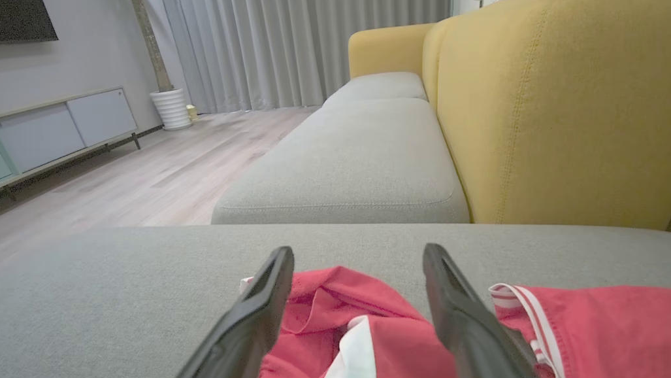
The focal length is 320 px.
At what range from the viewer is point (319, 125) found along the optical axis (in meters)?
1.177

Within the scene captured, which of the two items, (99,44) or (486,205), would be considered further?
(99,44)

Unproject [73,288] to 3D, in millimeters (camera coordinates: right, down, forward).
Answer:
(-345, 130, 420)

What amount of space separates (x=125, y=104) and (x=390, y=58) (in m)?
2.174

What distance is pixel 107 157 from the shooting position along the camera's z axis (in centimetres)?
276.9

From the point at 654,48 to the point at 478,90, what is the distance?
0.910 ft

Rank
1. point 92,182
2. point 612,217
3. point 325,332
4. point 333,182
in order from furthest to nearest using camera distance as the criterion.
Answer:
point 92,182
point 333,182
point 612,217
point 325,332

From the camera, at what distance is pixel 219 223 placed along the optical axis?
0.719m

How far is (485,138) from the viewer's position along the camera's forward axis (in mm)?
580

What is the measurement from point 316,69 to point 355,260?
368.9cm

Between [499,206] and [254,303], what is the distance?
570 millimetres

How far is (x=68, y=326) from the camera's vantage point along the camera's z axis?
347 millimetres

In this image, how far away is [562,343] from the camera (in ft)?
0.693

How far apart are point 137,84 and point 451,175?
355.9 centimetres

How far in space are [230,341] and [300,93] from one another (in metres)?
4.066

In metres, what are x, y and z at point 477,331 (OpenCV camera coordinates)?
(0.033, 0.033, 0.069)

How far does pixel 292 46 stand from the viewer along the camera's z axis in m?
3.768

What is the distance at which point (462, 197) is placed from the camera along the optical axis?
660 mm

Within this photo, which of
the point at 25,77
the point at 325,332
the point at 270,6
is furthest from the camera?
the point at 270,6

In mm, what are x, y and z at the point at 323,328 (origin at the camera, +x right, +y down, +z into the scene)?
(-8, 94, 207)

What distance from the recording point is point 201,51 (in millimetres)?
3981

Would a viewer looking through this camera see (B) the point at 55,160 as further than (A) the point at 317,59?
No
